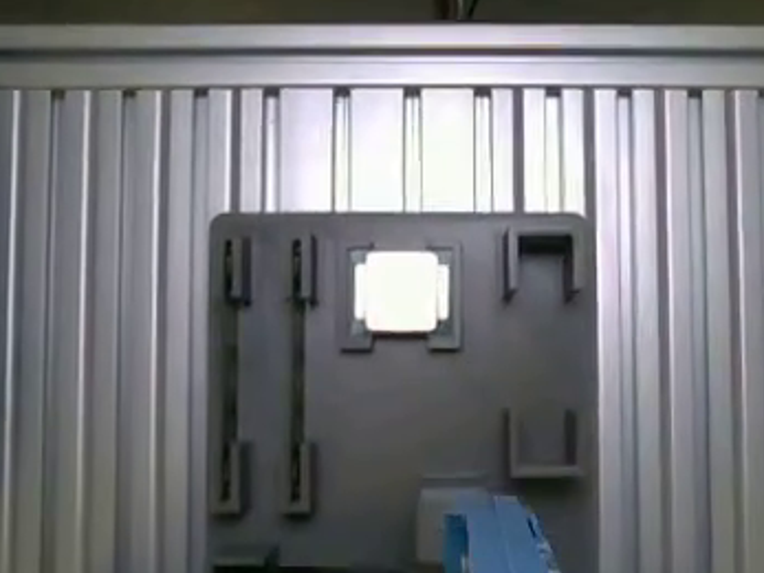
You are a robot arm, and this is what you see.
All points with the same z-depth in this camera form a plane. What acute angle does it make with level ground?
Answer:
About 9°.
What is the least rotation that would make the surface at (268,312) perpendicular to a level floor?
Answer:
About 87°.
